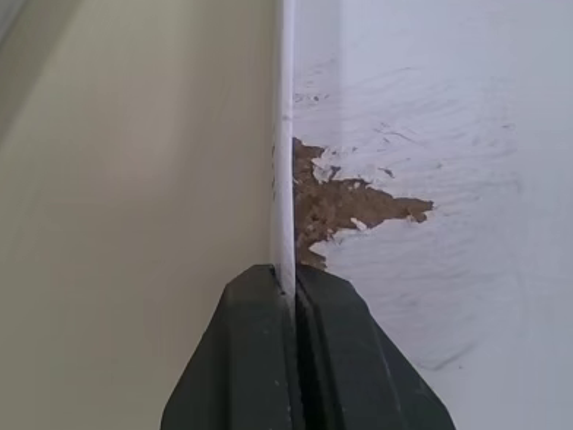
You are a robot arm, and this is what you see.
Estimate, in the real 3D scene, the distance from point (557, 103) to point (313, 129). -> 5.1 centimeters
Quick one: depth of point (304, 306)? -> 7.8 centimeters
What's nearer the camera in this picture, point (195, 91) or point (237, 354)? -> point (237, 354)
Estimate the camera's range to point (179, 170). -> 11.6 centimeters
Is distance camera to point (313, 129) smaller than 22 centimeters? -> yes
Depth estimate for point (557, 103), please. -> 12.4 centimeters
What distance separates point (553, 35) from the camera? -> 12.8 centimeters
